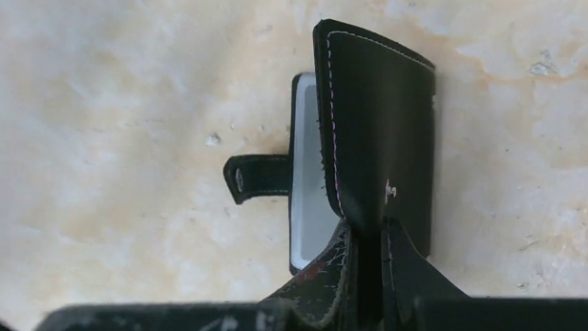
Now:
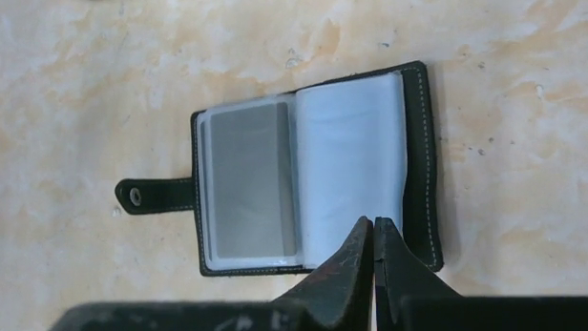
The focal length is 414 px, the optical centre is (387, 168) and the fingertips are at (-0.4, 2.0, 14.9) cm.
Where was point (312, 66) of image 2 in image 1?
[567, 86]
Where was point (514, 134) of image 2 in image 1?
out of view
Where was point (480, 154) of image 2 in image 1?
out of view
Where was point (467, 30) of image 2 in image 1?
out of view
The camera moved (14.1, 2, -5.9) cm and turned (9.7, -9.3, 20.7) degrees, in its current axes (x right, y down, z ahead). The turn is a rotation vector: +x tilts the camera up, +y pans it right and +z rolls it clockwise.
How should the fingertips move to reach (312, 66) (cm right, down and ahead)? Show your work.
Same point in image 1: (567, 86)
Lens distortion: small
Corrected for the turn = (567, 86) rotated by (-9.7, 9.3, -20.7) degrees = (613, 79)
Parallax in x = 613 − 312 = 301 px
Pixels from centre = 613 − 387 = 226 px
Depth = (focal length × move right − pixels from centre × move ahead) ÷ parallax = (414 × 14.1 − 226 × (-5.9)) ÷ 301 = (5837.4 − (-1333.4)) ÷ 301 = 7170.8 ÷ 301 = 23.8 cm
Right of the camera = (x − centre x) × depth ÷ focal length = (312 − 387) × 23.8 ÷ 414 = -4.3 cm
Down from the camera = (y − centre y) × depth ÷ focal length = (66 − 168) × 23.8 ÷ 414 = -5.9 cm
Offset = (right, down, depth) − fingertips = (-4.3, -5.9, 23.8) − (-0.4, 2.0, 14.9) = (-3.9, -7.9, 8.9) cm
Between the fingers? no
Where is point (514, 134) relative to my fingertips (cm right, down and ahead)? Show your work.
Same point in image 1: out of view, so can't triangulate
Depth ≈ 19.8 cm
Right of the camera = (x − centre x) × depth ÷ focal length = (514 − 387) × 19.8 ÷ 414 = 6.1 cm
Down from the camera = (y − centre y) × depth ÷ focal length = (134 − 168) × 19.8 ÷ 414 = -1.6 cm
Offset = (right, down, depth) − fingertips = (6.1, -1.6, 19.8) − (-0.4, 2.0, 14.9) = (6.5, -3.6, 4.9) cm
Between the fingers? no
